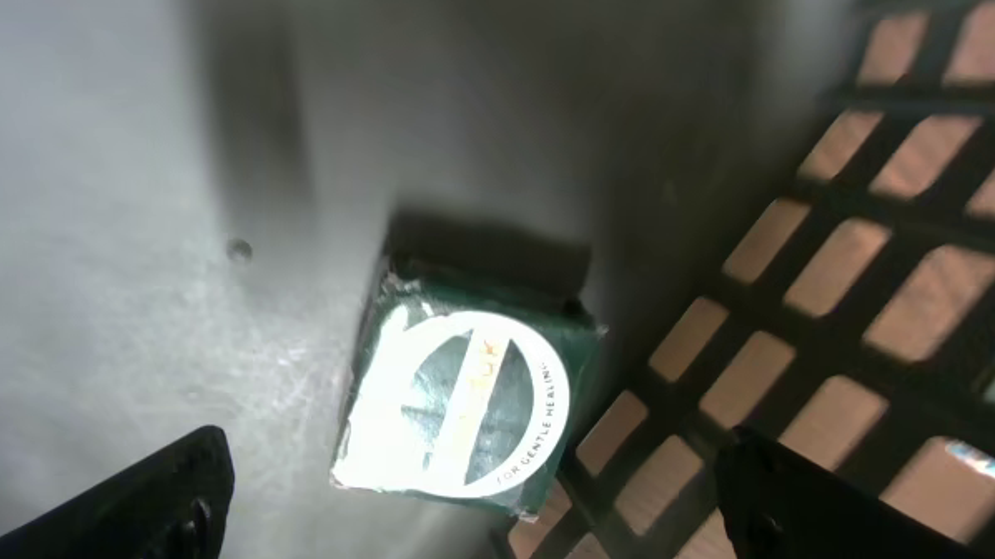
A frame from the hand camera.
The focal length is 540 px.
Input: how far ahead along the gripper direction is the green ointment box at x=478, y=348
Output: 2.0 in
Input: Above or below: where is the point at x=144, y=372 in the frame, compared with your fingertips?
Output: above
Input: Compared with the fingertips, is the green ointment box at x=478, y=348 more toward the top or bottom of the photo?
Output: top
